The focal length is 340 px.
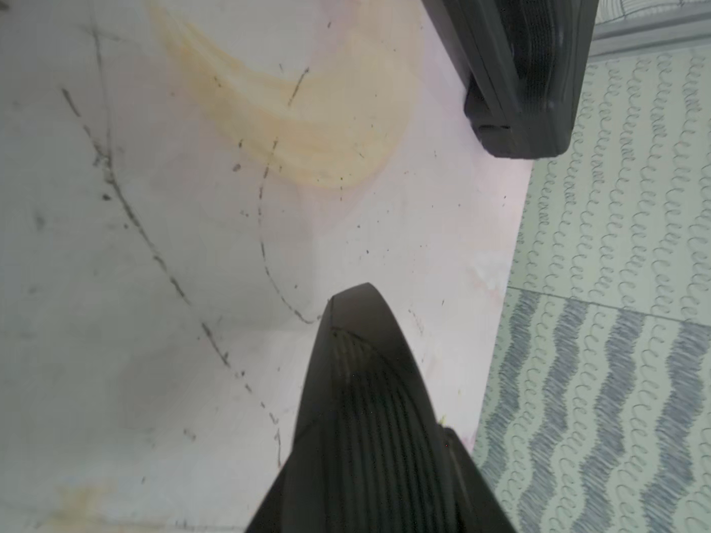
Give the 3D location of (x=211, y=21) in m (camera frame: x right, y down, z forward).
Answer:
(-0.046, -0.073, 0.108)

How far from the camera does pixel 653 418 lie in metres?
0.356

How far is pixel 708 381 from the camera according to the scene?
335mm

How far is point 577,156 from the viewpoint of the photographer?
45.7 cm

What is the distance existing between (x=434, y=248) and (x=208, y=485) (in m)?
0.184

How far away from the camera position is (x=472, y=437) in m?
0.380

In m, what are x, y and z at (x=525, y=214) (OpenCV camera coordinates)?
(0.251, -0.072, 0.486)

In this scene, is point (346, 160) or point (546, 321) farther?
point (546, 321)

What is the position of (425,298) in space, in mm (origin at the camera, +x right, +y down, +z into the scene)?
(52, 21, 246)

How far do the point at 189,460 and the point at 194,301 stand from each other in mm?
55

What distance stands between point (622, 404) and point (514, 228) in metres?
0.221

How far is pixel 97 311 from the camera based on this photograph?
0.099 meters

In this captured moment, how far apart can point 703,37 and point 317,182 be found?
557mm

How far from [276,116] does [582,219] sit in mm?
453

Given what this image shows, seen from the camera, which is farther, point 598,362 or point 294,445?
point 598,362

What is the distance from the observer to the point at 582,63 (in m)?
0.243

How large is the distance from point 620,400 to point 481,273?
9.04 inches

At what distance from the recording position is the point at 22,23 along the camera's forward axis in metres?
0.079

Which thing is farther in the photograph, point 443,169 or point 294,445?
point 443,169

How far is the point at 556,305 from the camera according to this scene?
1.430 feet

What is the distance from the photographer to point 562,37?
7.92 inches

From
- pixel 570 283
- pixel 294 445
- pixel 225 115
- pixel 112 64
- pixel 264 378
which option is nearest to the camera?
pixel 294 445

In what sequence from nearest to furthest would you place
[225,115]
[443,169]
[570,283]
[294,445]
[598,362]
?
1. [294,445]
2. [225,115]
3. [443,169]
4. [598,362]
5. [570,283]
